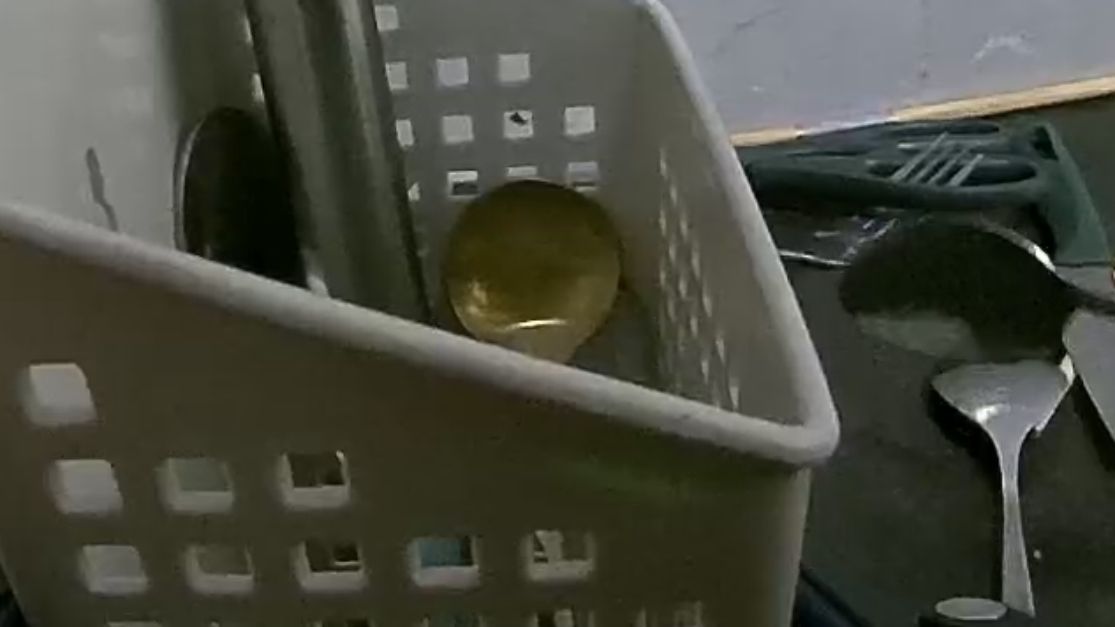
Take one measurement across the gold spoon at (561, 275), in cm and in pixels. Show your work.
Actual size ≈ 2.7 cm
Edges: (447, 240), (623, 295)
Apparent size = √((623 - 447)² + (295 - 240)²) = 184 px
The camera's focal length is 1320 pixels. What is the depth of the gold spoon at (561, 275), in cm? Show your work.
Distance = focal length × actual size / apparent size = 1320 × 2.7 / 184 = 19.4 cm
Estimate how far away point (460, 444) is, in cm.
10.2
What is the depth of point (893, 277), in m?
0.376
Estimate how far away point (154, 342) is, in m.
0.101
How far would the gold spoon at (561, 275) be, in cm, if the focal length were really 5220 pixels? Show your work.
Distance = focal length × actual size / apparent size = 5220 × 2.7 / 184 = 76.6 cm
